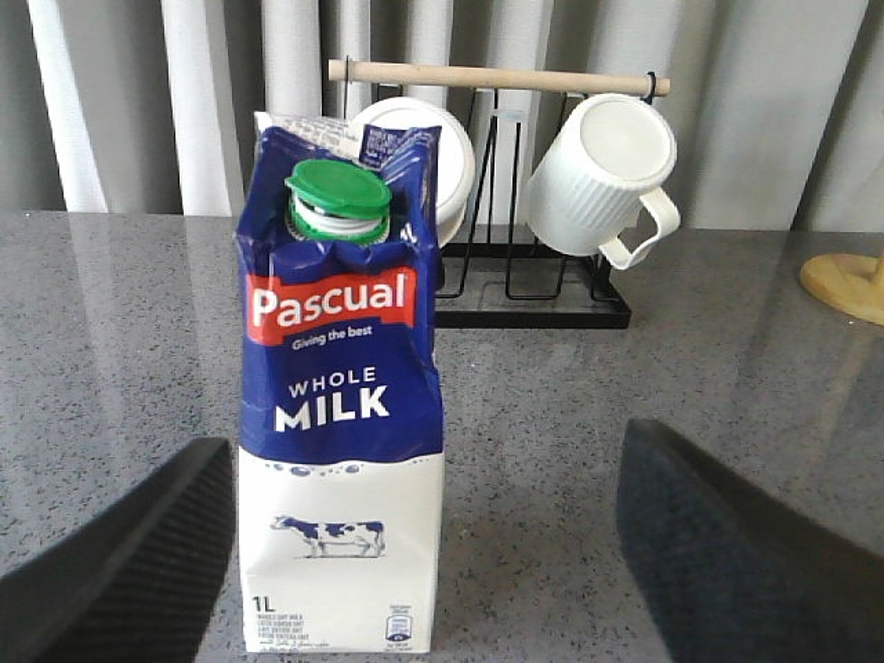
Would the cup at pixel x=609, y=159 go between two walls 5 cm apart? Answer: no
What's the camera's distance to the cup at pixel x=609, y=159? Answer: 43.4 cm
